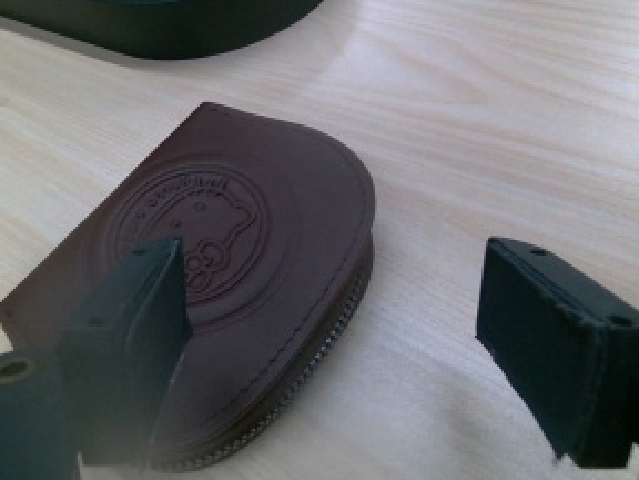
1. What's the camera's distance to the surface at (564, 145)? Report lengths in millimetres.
172 millimetres.
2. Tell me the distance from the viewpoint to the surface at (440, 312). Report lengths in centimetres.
14.6 centimetres.
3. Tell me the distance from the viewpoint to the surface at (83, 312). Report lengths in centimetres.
6.7 centimetres.
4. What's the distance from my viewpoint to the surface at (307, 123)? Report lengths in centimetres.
19.2 centimetres.
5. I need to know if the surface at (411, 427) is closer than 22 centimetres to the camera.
Yes.
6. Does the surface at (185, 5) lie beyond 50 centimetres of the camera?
No.
